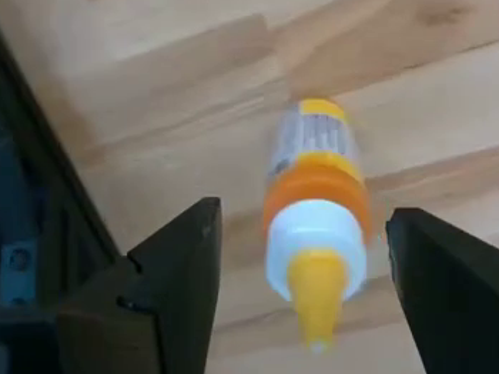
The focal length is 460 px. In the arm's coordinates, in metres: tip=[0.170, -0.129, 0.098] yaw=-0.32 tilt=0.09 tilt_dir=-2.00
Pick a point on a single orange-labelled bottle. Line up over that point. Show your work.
Single orange-labelled bottle: pixel (314, 184)
Where the gripper would land: (306, 189)
Error right in the picture ≈ 0.003 m
Error up in the picture ≈ -0.001 m
Picture right, in the arm's axes = (cos(yaw), sin(yaw)) = (cos(-0.32), sin(-0.32)) = (0.949, -0.315)
Picture up, in the arm's axes = (-sin(yaw), cos(yaw)) = (0.315, 0.949)
Move = error right × picture right + error up × picture up = 0.003 × (0.949, -0.315) + (-0.001) × (0.315, 0.949) = (0.003, -0.002) m
New position = tip + move = (0.170, -0.129) + (0.003, -0.002) = (0.173, -0.131) m
Length of the move = √(0.003² + (-0.002)²) = 0.004 m
Already lined up (within 0.02 m)? 0.004 < 0.02, so yes
